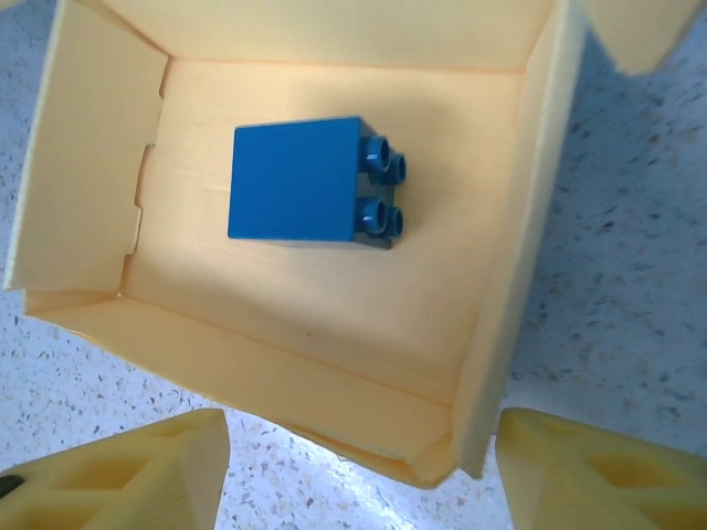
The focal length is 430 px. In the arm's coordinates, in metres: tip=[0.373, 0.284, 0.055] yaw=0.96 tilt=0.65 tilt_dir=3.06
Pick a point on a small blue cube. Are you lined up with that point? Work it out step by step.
Small blue cube: at (317, 179)
Where the gripper would land if lowered vertically: (388, 409)
Gap right in the image ~ -0.014 m
Gap up in the image ~ 0.058 m
Image right, in the arm's axes = (cos(yaw), sin(yaw)) = (cos(0.96), sin(0.96)) = (0.574, 0.819)
Image up, in the arm's axes = (-sin(yaw), cos(yaw)) = (-0.819, 0.574)
Move = gap right * image right + gap up * image up = -0.014 * (0.574, 0.819) + 0.058 * (-0.819, 0.574) = (-0.056, 0.022) m
New position = tip + move = (0.373, 0.284) + (-0.056, 0.022) = (0.317, 0.306) m
Length of the move = sqrt((-0.056)**2 + 0.022**2) = 0.060 m
Lined up (within 0.02 m)? 0.060 >= 0.02, so no
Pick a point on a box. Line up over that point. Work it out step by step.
Box: at (371, 352)
Where the gripper would land if lowered vertically: (388, 409)
Gap right in the image ~ -0.013 m
Gap up in the image ~ 0.012 m
Image right, in the arm's axes = (cos(yaw), sin(yaw)) = (cos(0.96), sin(0.96)) = (0.574, 0.819)
Image up, in the arm's axes = (-sin(yaw), cos(yaw)) = (-0.819, 0.574)
Move = gap right * image right + gap up * image up = -0.013 * (0.574, 0.819) + 0.012 * (-0.819, 0.574) = (-0.017, -0.004) m
New position = tip + move = (0.373, 0.284) + (-0.017, -0.004) = (0.356, 0.280) m
Length of the move = sqrt((-0.017)**2 + (-0.004)**2) = 0.017 m
Lined up to begin with (within 0.02 m)? 0.017 < 0.02, so yes
